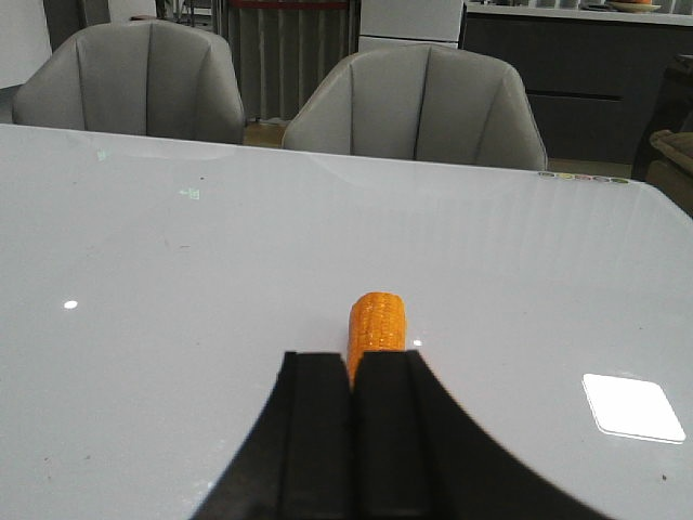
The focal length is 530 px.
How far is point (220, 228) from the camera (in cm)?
61.6
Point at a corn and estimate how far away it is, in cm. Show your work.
Position in the image: (376, 319)
Edge pixels: (349, 338), (404, 338)
Apparent size = 404 − 349 = 55 px
Actual size ≈ 3.9 cm
Distance from the camera = focal length × actual size / apparent size = 530 × 3.9 / 55 = 37.6 cm
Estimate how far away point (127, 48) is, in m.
1.172
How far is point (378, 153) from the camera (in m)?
1.040
